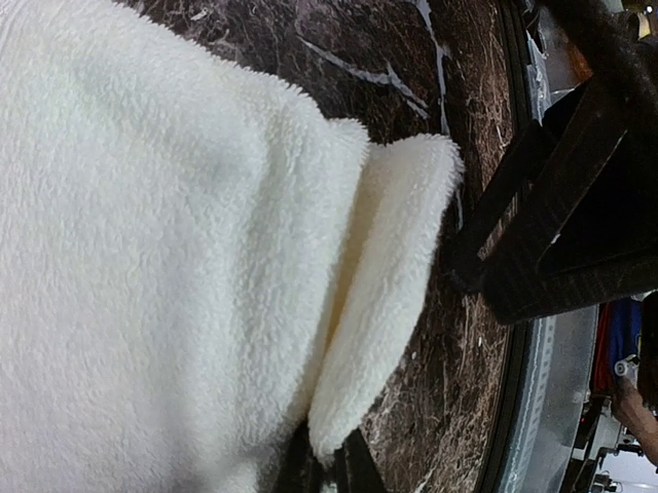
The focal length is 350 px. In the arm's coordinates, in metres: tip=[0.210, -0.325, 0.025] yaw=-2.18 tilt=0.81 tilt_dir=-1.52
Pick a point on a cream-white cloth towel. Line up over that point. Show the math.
Cream-white cloth towel: pixel (216, 252)
Where the gripper would land: (310, 424)
Offset right in the image ≈ -0.029 m
Offset up in the image ≈ 0.053 m
Image right, in the arm's axes = (cos(yaw), sin(yaw)) = (cos(-2.18), sin(-2.18)) = (-0.572, -0.820)
Image up, in the arm's axes = (-sin(yaw), cos(yaw)) = (0.820, -0.572)
Move = offset right * image right + offset up * image up = -0.029 * (-0.572, -0.820) + 0.053 * (0.820, -0.572) = (0.060, -0.007) m
Target = tip + move = (0.210, -0.325) + (0.060, -0.007) = (0.270, -0.332) m
Length of the move = sqrt(0.060^2 + (-0.007)^2) = 0.060 m
Lined up before the move (within 0.02 m)? 0.060 >= 0.02, so no
